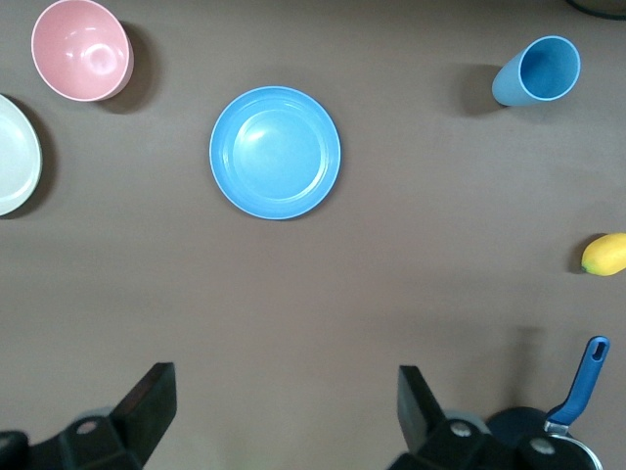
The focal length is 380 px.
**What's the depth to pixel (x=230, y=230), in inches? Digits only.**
24.2

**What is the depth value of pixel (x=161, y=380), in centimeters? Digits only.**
13.6

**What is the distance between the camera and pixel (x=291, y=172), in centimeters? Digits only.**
59.3

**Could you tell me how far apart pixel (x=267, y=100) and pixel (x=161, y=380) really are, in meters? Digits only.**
0.507

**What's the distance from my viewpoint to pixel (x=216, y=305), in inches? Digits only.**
25.0

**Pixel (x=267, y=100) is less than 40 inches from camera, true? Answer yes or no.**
Yes

